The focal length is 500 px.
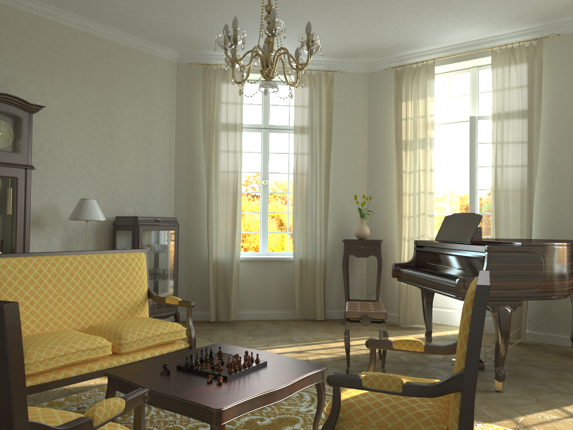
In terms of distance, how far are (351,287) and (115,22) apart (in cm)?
452

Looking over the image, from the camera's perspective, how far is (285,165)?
7241 mm

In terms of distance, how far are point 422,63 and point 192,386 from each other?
218 inches

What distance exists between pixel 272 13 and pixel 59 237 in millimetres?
3809

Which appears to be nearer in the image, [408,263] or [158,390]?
[158,390]

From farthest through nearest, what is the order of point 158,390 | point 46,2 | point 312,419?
point 46,2
point 312,419
point 158,390

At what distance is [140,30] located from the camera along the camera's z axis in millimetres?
5917

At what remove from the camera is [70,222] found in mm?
5549

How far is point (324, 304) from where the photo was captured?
6797mm

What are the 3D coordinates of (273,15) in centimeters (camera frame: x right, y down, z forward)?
(-7, -114, 285)

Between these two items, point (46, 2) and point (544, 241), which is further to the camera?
point (46, 2)

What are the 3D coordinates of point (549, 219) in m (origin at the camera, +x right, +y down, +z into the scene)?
(2.99, 0.05, 5.64)

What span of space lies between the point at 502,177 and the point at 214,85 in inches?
150

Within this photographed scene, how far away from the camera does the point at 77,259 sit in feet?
11.8

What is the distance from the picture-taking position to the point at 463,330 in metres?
1.87

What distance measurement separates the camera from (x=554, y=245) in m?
3.98

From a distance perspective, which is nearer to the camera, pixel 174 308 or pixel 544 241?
pixel 544 241

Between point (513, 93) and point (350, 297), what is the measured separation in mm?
3342

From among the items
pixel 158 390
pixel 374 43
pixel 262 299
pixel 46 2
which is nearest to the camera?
pixel 158 390

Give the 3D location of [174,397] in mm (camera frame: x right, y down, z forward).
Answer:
(-519, 847, 2307)

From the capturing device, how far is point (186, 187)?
6736mm

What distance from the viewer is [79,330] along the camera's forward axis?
139 inches

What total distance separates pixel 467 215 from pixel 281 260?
2.97m
